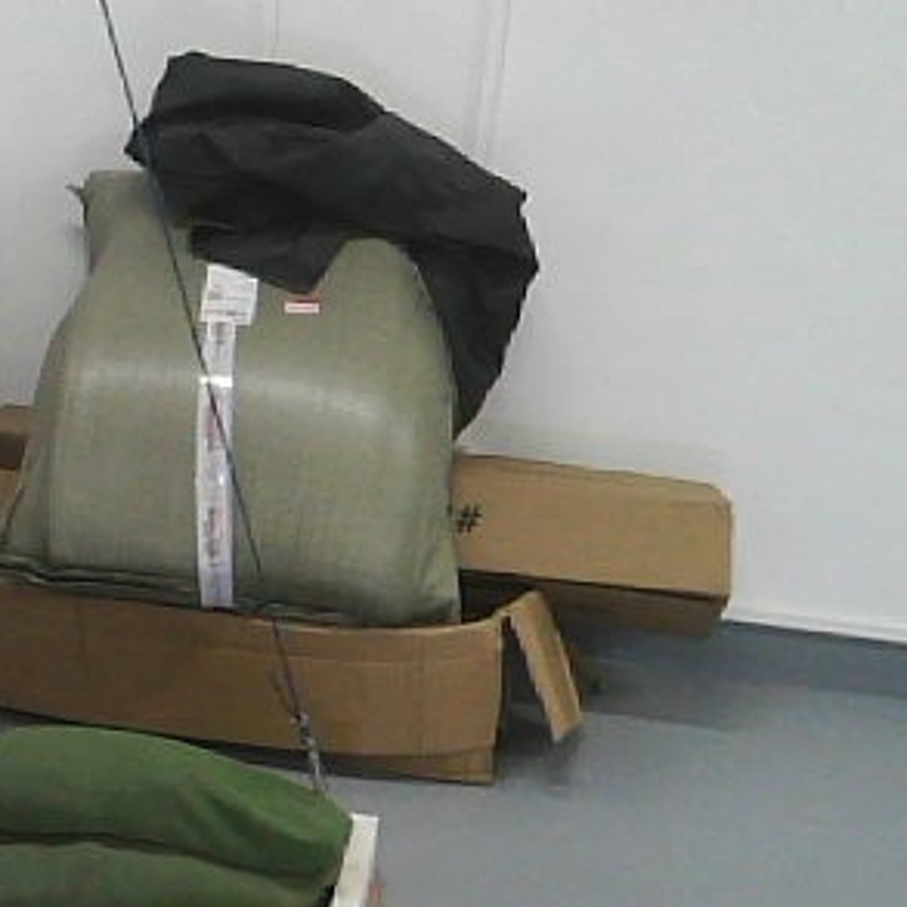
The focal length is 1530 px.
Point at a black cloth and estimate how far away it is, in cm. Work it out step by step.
Location: (354, 165)
Endpoints: (157, 89), (516, 325)
Apparent size = √((516 − 157)² + (325 − 89)²) = 430 px
Real size ≈ 61.3 cm
Depth = focal length × real size ÷ apparent size = 1530 × 61.3 ÷ 430 = 218.1 cm
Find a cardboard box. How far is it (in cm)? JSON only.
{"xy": [187, 657], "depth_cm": 212.2}
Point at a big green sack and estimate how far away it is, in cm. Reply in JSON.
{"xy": [230, 400], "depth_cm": 204.1}
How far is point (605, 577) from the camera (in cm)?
231.6
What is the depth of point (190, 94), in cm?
217.3
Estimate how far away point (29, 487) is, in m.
2.045
